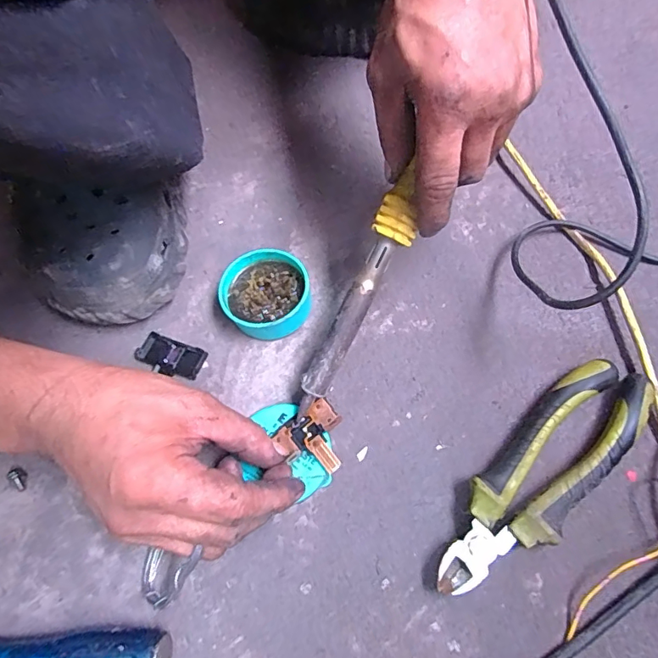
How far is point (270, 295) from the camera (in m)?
0.329
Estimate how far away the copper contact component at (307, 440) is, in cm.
30.8
